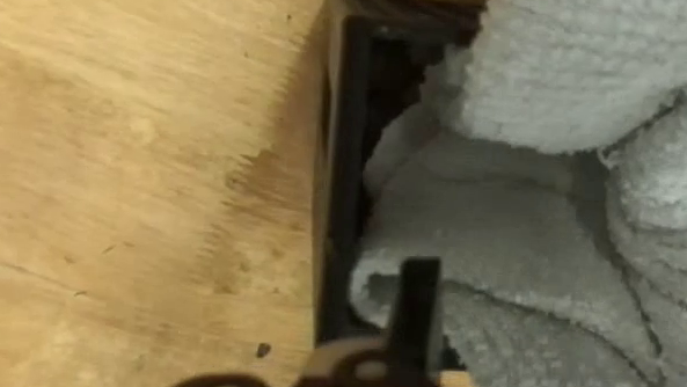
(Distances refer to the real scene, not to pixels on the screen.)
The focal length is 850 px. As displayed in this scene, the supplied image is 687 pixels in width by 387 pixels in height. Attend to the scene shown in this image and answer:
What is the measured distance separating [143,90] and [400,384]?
21.9 cm

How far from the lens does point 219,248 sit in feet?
1.077

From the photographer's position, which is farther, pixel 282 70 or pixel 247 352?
pixel 247 352

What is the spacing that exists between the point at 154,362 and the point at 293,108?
111 millimetres

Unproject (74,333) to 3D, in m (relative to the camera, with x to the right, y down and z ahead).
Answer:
(-0.096, 0.051, 0.335)

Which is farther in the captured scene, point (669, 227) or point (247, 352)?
point (247, 352)

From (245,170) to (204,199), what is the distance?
18 mm

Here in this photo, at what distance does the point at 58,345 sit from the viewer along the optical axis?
337 mm

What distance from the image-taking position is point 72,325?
0.334 m

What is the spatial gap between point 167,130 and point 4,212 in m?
0.062

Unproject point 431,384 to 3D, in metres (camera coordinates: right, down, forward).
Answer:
(0.012, 0.026, 0.115)

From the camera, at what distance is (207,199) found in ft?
1.059

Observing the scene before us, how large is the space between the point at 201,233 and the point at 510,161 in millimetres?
143

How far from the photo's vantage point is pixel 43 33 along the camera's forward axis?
0.998 feet

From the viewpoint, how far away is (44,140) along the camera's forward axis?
31.5 centimetres

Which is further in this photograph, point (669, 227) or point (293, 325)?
point (293, 325)

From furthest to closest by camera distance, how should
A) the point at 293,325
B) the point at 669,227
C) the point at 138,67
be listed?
the point at 293,325 > the point at 138,67 > the point at 669,227

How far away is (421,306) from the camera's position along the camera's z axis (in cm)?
13.8

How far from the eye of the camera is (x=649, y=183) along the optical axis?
18.8 centimetres

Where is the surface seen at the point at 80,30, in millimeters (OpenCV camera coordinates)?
(-86, -55, 304)

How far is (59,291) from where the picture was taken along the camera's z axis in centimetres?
33.0

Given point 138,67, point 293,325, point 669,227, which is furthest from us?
point 293,325

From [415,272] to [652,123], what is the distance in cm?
7.4
